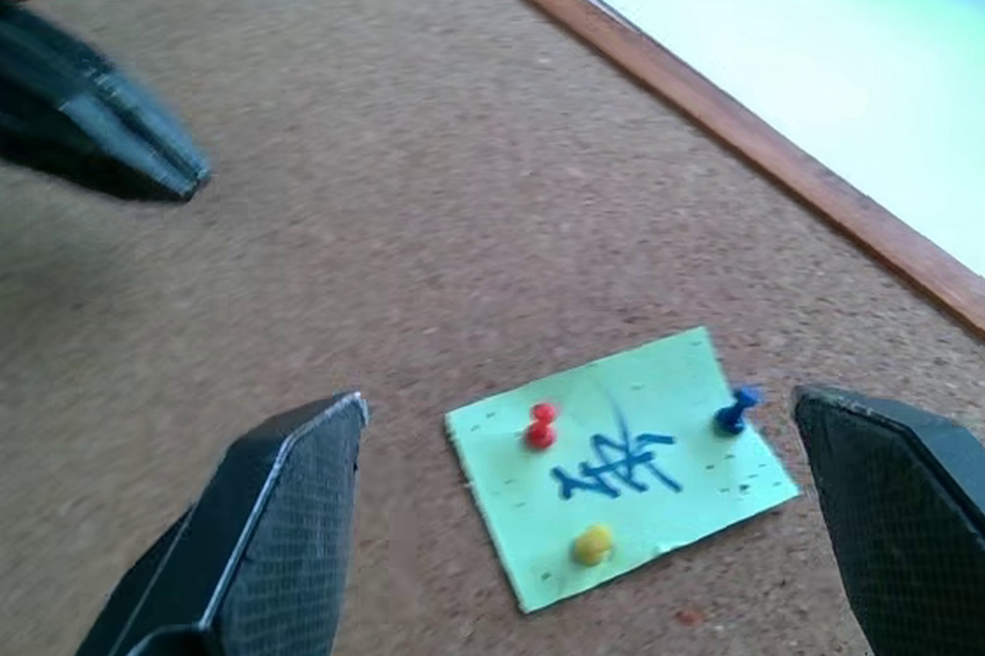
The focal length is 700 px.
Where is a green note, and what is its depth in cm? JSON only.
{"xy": [637, 463], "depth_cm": 17.3}
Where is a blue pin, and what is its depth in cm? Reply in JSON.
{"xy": [730, 419], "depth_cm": 17.7}
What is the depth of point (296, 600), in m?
0.074
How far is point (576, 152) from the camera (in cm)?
23.1
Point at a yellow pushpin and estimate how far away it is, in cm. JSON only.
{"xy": [593, 546], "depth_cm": 15.8}
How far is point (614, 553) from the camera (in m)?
0.161
